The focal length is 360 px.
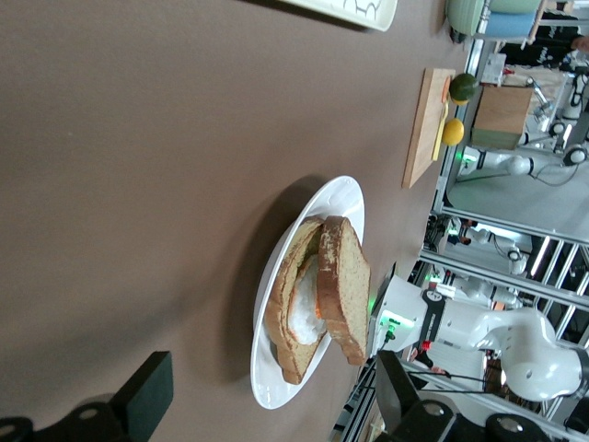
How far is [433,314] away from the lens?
848 mm

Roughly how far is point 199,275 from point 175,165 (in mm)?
77

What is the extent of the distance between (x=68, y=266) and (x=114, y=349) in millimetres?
57

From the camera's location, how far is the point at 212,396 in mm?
282

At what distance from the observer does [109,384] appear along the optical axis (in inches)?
7.25

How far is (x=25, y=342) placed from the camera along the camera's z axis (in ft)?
0.457

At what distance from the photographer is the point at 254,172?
0.828ft

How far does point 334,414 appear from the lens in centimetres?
80.0

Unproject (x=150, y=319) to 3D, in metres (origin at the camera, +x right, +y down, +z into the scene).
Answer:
(-0.082, 0.052, 0.198)

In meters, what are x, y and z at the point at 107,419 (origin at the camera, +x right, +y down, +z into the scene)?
(-0.054, 0.056, 0.101)

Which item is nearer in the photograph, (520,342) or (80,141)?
(80,141)

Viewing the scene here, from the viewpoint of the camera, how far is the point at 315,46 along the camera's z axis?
0.282 m

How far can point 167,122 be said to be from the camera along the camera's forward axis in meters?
0.174

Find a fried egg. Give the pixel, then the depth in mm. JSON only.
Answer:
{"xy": [302, 304], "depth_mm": 311}

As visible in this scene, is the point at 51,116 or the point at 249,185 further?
the point at 249,185

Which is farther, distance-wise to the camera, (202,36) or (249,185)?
(249,185)

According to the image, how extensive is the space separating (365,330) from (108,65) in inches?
13.49

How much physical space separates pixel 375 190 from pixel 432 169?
67.8 cm

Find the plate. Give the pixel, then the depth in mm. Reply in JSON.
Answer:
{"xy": [342, 198], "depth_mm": 356}
